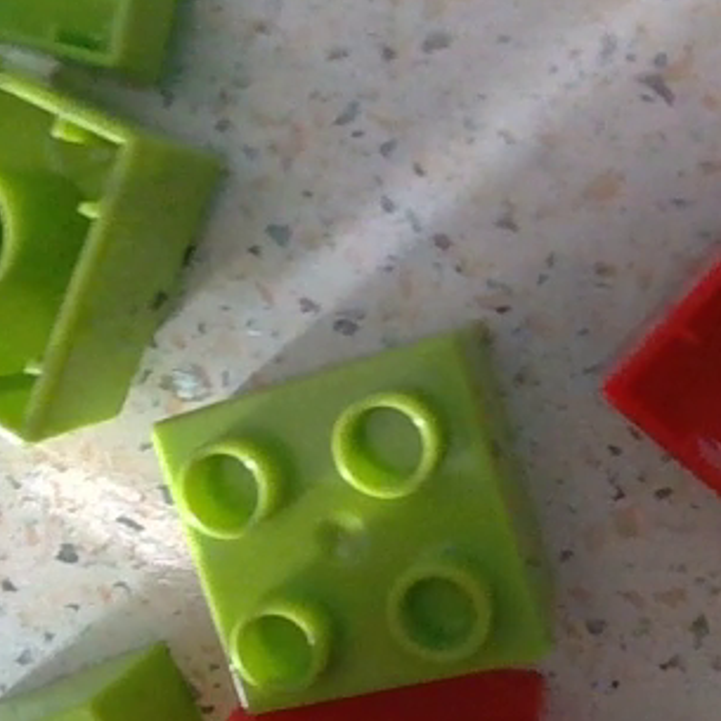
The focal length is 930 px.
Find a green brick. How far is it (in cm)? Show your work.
Location: (355, 511)
Edge pixels: (316, 374), (399, 685)
Apparent span = sqrt((399 - 316)**2 + (685 - 374)**2) = 322 px
Real span ~ 3.0 cm
Depth = focal length * real span / apparent span = 930 * 3.0 / 322 = 8.7 cm
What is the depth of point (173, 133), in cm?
10.4
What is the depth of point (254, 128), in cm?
10.2
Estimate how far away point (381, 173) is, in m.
0.099
